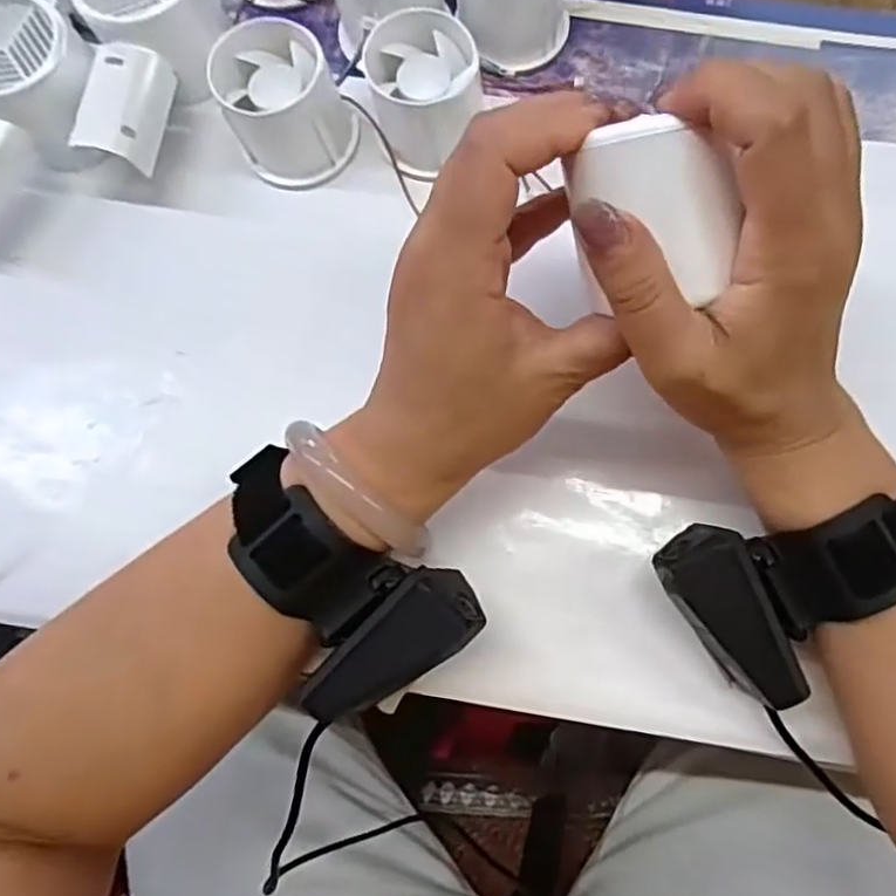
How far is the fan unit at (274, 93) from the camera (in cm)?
34.4
